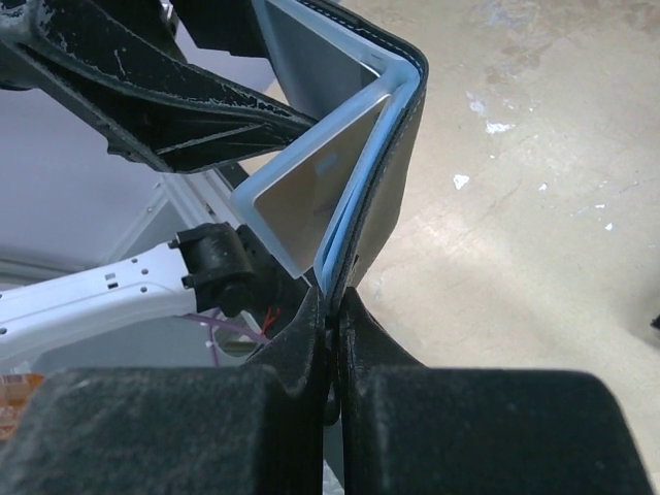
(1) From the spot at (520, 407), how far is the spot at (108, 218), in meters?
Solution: About 0.734 m.
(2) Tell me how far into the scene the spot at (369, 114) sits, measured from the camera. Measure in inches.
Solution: Maybe 4.6 in.
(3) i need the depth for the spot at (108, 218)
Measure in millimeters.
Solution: Around 653 mm.
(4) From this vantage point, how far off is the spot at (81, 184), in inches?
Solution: Looks like 23.1 in.
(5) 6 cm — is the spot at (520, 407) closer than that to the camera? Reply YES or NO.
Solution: YES
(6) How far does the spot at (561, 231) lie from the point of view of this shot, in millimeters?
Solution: Roughly 399 mm.
